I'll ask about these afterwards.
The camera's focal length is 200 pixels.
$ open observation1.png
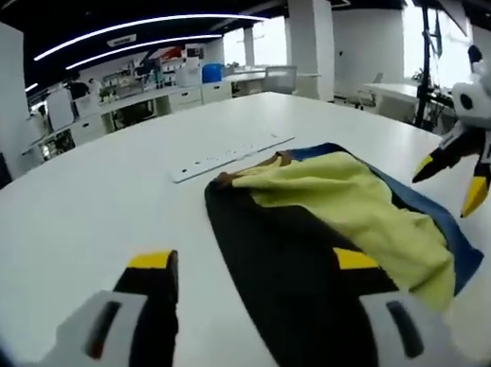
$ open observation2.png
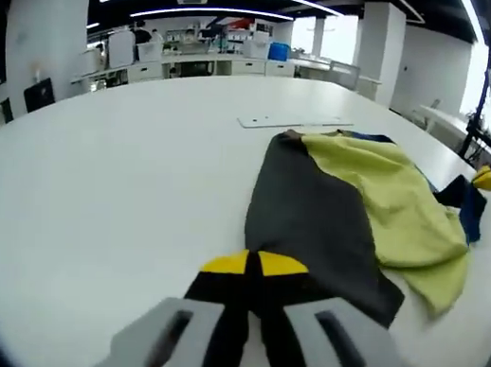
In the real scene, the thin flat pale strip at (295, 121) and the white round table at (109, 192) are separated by 0.38 meters, point to point.
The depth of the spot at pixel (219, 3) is 4.34 meters.
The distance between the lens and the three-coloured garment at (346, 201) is 0.20 meters.
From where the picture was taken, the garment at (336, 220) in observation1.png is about 0.20 meters away.
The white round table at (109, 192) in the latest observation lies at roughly 0.21 meters from the camera.
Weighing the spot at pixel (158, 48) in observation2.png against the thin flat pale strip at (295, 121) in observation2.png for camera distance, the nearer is the thin flat pale strip at (295, 121) in observation2.png.
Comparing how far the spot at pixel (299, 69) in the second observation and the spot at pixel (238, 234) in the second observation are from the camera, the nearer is the spot at pixel (238, 234) in the second observation.
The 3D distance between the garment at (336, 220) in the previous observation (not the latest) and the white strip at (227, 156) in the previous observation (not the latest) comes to 0.27 meters.
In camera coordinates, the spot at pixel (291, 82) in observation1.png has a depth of 2.39 meters.
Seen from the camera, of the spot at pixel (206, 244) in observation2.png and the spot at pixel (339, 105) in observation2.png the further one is the spot at pixel (339, 105) in observation2.png.
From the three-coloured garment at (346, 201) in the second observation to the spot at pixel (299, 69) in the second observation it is 3.40 meters.
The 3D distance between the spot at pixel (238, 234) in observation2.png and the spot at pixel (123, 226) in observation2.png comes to 0.12 meters.
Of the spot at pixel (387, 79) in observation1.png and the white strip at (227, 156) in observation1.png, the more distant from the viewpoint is the spot at pixel (387, 79) in observation1.png.
